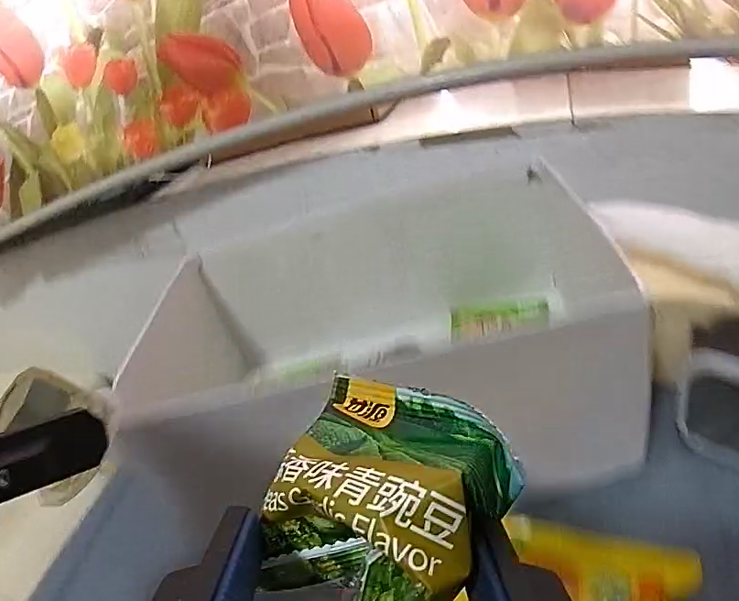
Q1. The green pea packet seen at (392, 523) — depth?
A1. about 9.6 cm

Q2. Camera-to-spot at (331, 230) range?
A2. about 43.4 cm

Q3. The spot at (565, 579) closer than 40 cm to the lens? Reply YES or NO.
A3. YES

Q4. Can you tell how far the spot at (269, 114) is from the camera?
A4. about 50.5 cm

